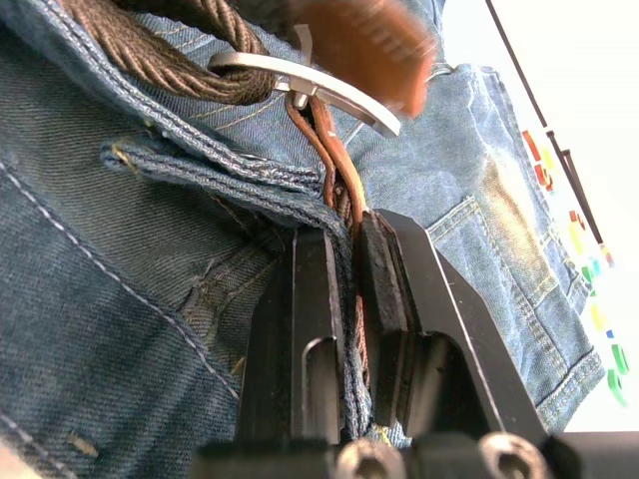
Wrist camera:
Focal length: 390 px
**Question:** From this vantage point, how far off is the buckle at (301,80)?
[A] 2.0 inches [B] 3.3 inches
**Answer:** [B] 3.3 inches

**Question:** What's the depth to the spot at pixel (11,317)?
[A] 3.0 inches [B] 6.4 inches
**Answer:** [A] 3.0 inches

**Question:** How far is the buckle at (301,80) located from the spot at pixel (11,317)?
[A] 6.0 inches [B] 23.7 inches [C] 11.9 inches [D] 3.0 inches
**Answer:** [D] 3.0 inches

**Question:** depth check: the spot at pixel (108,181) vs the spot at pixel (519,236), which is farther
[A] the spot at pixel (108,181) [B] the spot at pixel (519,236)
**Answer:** [B] the spot at pixel (519,236)

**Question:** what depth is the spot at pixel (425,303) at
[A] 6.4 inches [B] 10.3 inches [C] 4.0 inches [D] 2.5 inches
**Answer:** [D] 2.5 inches

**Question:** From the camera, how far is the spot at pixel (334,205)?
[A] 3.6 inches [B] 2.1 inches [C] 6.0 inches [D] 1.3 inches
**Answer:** [A] 3.6 inches

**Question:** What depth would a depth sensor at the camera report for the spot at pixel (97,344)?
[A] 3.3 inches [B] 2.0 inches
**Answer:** [A] 3.3 inches

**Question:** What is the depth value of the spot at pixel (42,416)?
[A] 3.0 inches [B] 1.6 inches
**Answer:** [A] 3.0 inches

